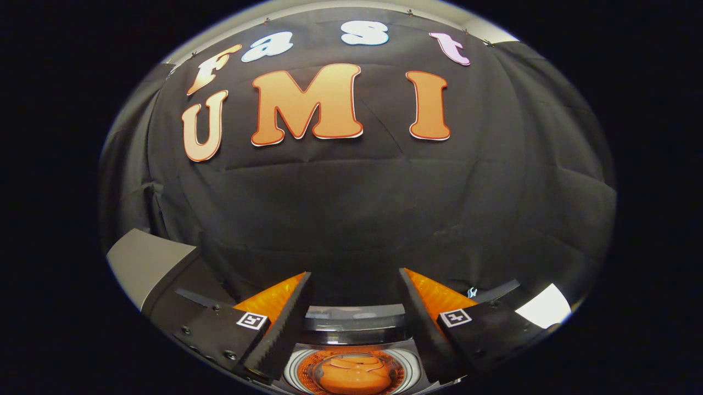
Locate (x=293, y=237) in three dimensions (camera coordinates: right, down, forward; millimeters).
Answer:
(-248, 145, 666)

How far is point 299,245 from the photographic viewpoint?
68.0cm

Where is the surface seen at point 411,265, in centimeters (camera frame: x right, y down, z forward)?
(24.7, 31.1, 74.2)

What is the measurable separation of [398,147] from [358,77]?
32.4cm

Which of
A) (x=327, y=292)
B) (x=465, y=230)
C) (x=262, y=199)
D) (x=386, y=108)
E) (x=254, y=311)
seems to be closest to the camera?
(x=254, y=311)

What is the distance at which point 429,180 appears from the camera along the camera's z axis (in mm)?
605

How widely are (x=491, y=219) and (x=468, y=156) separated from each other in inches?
14.82

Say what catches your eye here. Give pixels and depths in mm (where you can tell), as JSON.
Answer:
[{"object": "orange garment", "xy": [354, 376]}, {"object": "black cloth wall", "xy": [357, 208], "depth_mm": 629}, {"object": "grey panel", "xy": [145, 260]}, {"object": "small top-loading washing machine", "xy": [409, 367]}]

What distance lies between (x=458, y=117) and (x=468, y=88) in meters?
0.196

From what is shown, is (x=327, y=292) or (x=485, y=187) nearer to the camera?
(x=485, y=187)

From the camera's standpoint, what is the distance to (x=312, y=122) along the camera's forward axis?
0.511 metres

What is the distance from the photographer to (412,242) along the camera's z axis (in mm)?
695

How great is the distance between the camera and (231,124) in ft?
1.600

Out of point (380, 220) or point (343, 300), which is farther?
point (343, 300)

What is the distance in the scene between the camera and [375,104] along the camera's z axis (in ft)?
1.643

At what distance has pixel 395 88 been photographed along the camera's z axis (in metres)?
0.480

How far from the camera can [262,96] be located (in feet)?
1.504

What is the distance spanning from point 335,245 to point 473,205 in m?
0.610
